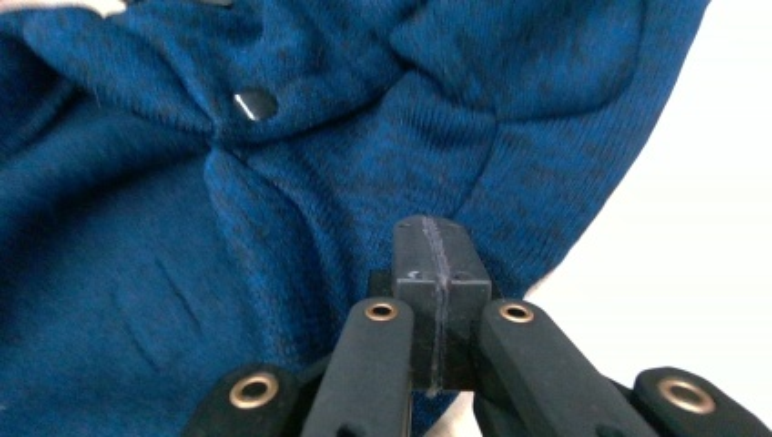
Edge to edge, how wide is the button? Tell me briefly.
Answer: roughly 0.6 inches
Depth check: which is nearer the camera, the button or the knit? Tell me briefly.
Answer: Going with the knit.
